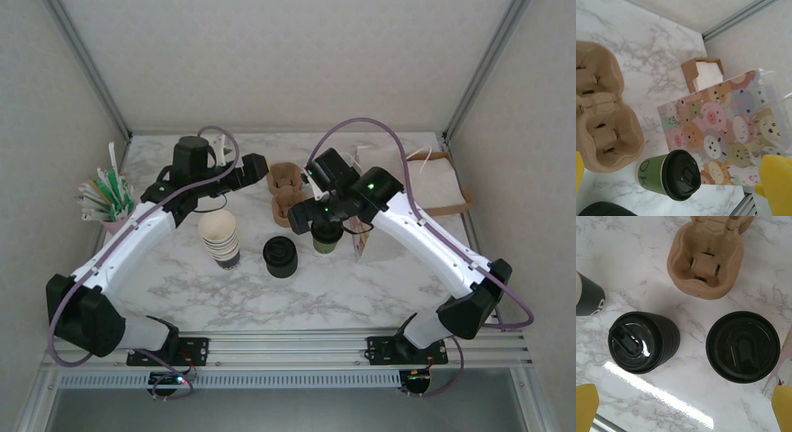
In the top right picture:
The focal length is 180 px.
the takeout coffee at (x=669, y=174) depth estimate: 297 mm
claw tip to the animal-print bag at (x=729, y=130) distance: 267 mm
end effector approach offset of the pulp carrier at (x=594, y=106): 166 mm
